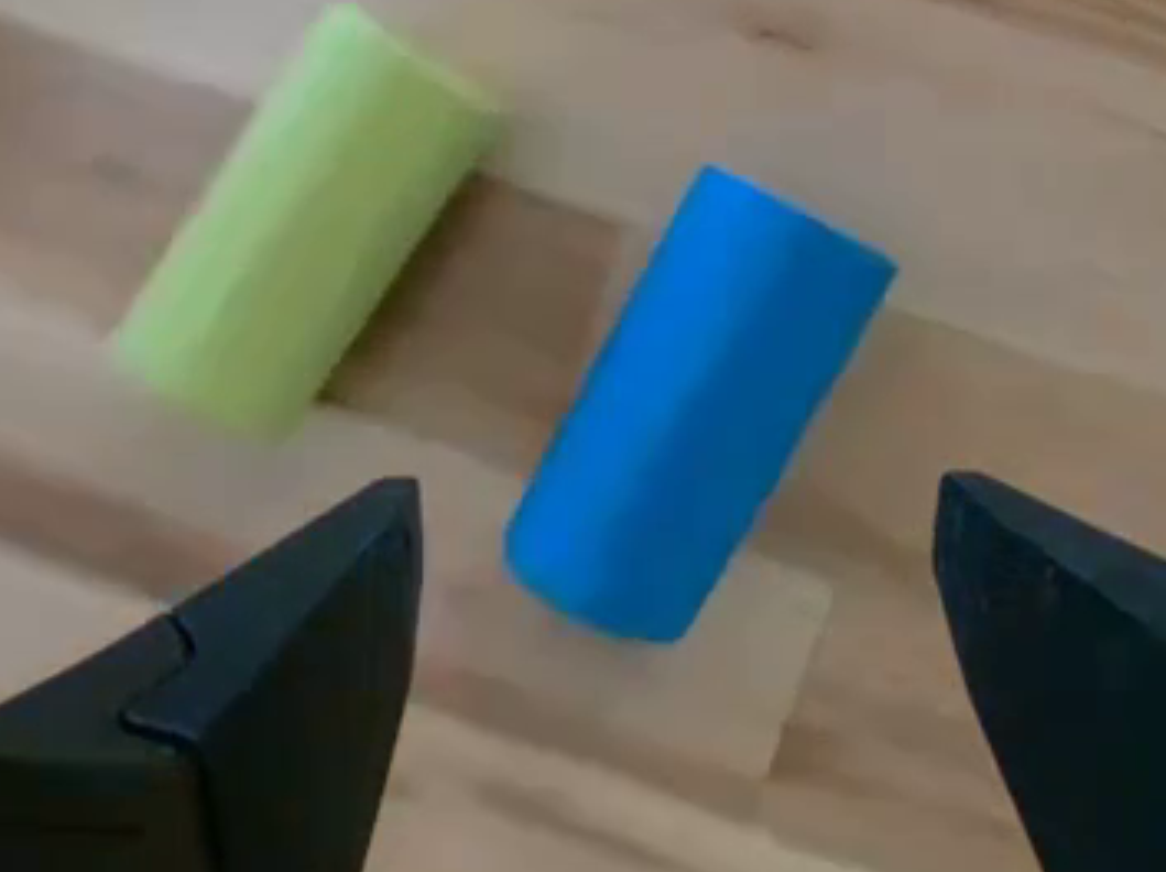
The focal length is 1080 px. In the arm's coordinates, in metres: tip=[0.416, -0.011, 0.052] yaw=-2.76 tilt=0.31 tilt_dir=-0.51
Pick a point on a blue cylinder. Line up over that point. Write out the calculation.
Blue cylinder: at (692, 401)
Going straight down, the gripper lands at: (719, 442)
Offset right in the picture ≈ -0.004 m
Offset up in the picture ≈ 0.005 m
Picture right, in the arm's axes = (cos(yaw), sin(yaw)) = (cos(-2.76), sin(-2.76)) = (-0.928, -0.372)
Picture up, in the arm's axes = (-sin(yaw), cos(yaw)) = (0.372, -0.928)
Move = offset right * picture right + offset up * picture up = -0.004 * (-0.928, -0.372) + 0.005 * (0.372, -0.928) = (0.006, -0.003) m
Goal = tip + move = (0.416, -0.011) + (0.006, -0.003) = (0.422, -0.014) m
Distance to move = sqrt(0.006^2 + (-0.003)^2) = 0.007 m
Lined up before moving (within 0.02 m)? 0.007 < 0.02, so yes
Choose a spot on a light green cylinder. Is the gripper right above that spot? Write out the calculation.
Light green cylinder: at (305, 219)
Going straight down, the gripper lands at: (719, 442)
Offset right in the picture ≈ -0.058 m
Offset up in the picture ≈ 0.028 m
Picture right, in the arm's axes = (cos(yaw), sin(yaw)) = (cos(-2.76), sin(-2.76)) = (-0.928, -0.372)
Picture up, in the arm's axes = (-sin(yaw), cos(yaw)) = (0.372, -0.928)
Move = offset right * picture right + offset up * picture up = -0.058 * (-0.928, -0.372) + 0.028 * (0.372, -0.928) = (0.064, -0.004) m
Goal = tip + move = (0.416, -0.011) + (0.064, -0.004) = (0.480, -0.015) m
Distance to move = sqrt(0.064^2 + (-0.004)^2) = 0.064 m
Lined up (within 0.02 m)? 0.064 >= 0.02, so no
